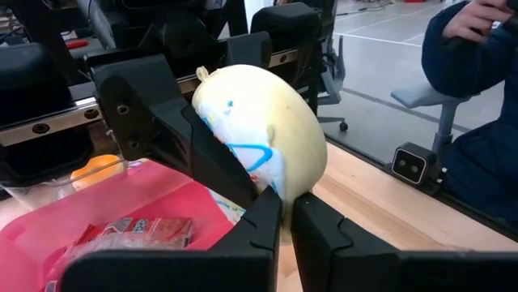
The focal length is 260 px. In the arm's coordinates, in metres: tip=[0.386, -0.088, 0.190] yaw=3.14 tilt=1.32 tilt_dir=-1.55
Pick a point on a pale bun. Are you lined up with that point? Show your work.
Pale bun: at (263, 134)
Where the gripper would land if lowered vertically: (285, 194)
Offset right in the picture ≈ -0.005 m
Offset up in the picture ≈ -0.003 m
Picture right, in the arm's axes = (cos(yaw), sin(yaw)) = (cos(3.14), sin(3.14)) = (-1.000, 0.002)
Picture up, in the arm's axes = (-sin(yaw), cos(yaw)) = (-0.002, -1.000)
Move = offset right × picture right + offset up × picture up = -0.005 × (-1.000, 0.002) + (-0.003) × (-0.002, -1.000) = (0.005, 0.003) m
Goal = tip + move = (0.386, -0.088) + (0.005, 0.003) = (0.391, -0.085) m
Distance to move = √(0.005² + 0.003²) = 0.006 m
Lined up (within 0.02 m)? 0.006 < 0.02, so yes
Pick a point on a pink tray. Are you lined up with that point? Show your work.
Pink tray: at (89, 199)
Where the gripper would land if lowered vertically: (285, 194)
Offset right in the picture ≈ -0.267 m
Offset up in the picture ≈ 0.177 m
Picture right, in the arm's axes = (cos(yaw), sin(yaw)) = (cos(3.14), sin(3.14)) = (-1.000, 0.002)
Picture up, in the arm's axes = (-sin(yaw), cos(yaw)) = (-0.002, -1.000)
Move = offset right × picture right + offset up × picture up = -0.267 × (-1.000, 0.002) + 0.177 × (-0.002, -1.000) = (0.267, -0.178) m
Goal = tip + move = (0.386, -0.088) + (0.267, -0.178) = (0.653, -0.266) m
Distance to move = √(0.267² + (-0.178)²) = 0.321 m
Lined up (within 0.02 m)? 0.321 ≥ 0.02, so no
